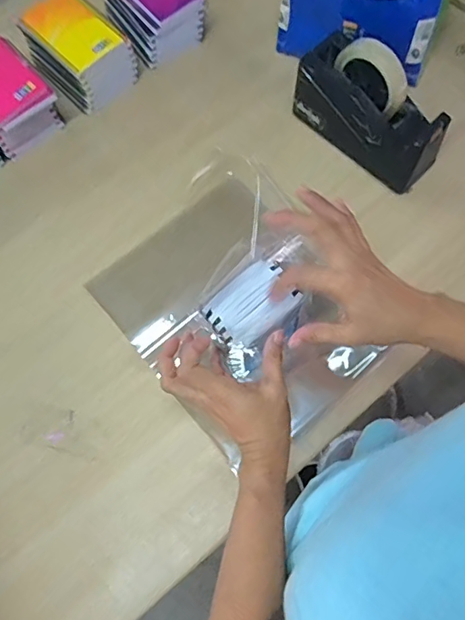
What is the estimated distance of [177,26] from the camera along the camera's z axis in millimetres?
708

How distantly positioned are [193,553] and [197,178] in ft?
1.560

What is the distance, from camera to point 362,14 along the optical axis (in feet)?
2.112

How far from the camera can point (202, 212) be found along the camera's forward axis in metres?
0.637

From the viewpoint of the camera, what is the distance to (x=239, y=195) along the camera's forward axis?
66.3 cm

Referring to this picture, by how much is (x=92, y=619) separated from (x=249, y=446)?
27.1cm

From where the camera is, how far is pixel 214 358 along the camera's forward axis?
491mm

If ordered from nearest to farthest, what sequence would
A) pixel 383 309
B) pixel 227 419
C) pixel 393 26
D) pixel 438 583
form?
1. pixel 438 583
2. pixel 383 309
3. pixel 227 419
4. pixel 393 26

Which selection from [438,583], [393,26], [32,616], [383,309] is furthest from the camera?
[393,26]

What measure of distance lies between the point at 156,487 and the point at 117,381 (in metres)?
0.134

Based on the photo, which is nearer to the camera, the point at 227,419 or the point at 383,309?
the point at 383,309

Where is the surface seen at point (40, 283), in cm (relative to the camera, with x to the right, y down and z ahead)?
(-24.7, -3.3, 61.7)

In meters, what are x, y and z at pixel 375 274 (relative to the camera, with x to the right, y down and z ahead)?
(0.117, -0.028, 0.388)

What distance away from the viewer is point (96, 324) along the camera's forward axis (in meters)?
0.599

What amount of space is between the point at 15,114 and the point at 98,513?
51.8 cm

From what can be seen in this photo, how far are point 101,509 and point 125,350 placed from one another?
18.8 cm

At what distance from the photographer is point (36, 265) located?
2.057ft

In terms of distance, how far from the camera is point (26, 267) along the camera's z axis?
627 millimetres

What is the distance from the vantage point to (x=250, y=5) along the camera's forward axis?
784 mm

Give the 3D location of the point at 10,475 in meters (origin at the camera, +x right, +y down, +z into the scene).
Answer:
(-0.261, 0.195, 0.551)

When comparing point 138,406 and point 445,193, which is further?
point 445,193

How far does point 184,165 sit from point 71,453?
0.411 meters

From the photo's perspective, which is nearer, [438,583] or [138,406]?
[438,583]
